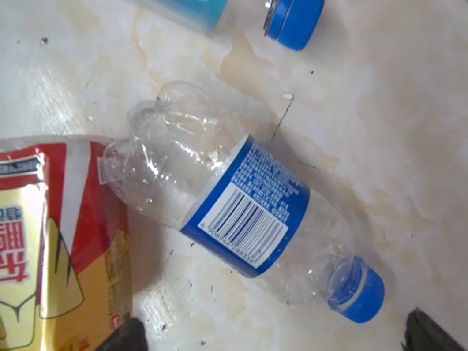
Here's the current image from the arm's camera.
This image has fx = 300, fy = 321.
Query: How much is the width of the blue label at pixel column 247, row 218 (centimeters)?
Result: 4
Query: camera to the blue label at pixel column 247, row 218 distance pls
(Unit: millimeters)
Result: 130
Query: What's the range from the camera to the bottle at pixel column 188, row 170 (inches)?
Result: 5
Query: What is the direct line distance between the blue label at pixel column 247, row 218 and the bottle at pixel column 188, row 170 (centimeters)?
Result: 3
